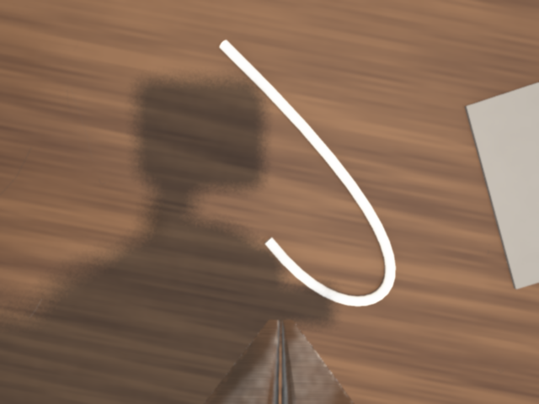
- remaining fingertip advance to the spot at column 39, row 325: 10.8 cm.
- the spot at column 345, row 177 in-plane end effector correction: Right 3.4 cm; up 3.5 cm.
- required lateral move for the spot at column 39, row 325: Left.
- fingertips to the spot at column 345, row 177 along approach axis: 11.0 cm.
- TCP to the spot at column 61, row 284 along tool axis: 11.0 cm.
